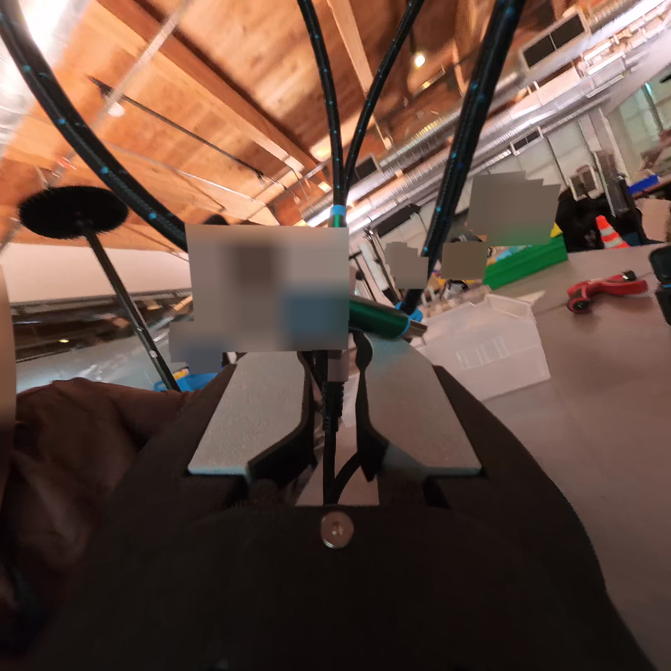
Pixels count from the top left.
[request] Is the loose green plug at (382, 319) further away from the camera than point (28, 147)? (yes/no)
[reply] No.
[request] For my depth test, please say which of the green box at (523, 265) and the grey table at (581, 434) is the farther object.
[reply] The green box.
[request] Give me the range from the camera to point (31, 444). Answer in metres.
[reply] 0.339 metres.
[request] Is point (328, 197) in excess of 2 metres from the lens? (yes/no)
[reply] Yes.
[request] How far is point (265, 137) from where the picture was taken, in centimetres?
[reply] 320.7 centimetres.
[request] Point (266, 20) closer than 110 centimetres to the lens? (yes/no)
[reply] No.
